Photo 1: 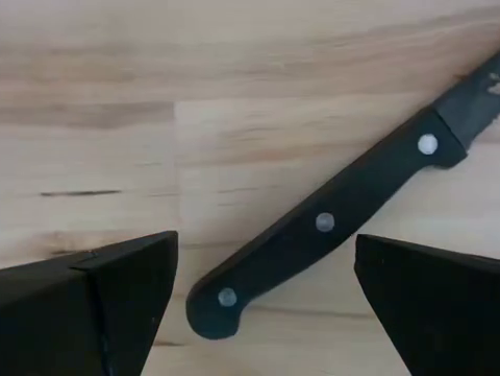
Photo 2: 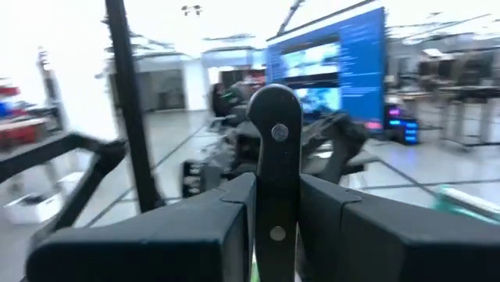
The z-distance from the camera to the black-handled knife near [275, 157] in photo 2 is 10.1 cm.
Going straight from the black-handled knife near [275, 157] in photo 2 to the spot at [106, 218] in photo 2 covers 309.0 cm.
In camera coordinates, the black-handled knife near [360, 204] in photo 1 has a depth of 11.0 cm.
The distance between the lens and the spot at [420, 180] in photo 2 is 311.5 cm.
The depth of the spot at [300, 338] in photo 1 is 12.3 cm.
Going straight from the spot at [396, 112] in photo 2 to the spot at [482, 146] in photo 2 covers 138.9 cm.
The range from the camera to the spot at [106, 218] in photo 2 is 266.6 cm.
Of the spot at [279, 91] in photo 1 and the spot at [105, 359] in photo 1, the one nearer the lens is the spot at [105, 359] in photo 1.
